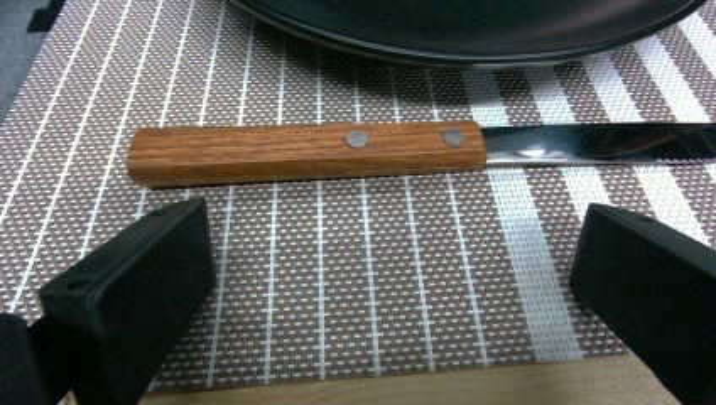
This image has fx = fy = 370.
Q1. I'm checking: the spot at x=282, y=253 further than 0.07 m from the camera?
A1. Yep

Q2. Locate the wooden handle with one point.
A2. x=306, y=152

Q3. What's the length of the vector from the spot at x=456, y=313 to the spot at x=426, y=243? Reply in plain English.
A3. Straight-line distance, the spot at x=456, y=313 to the spot at x=426, y=243: 0.019 m.

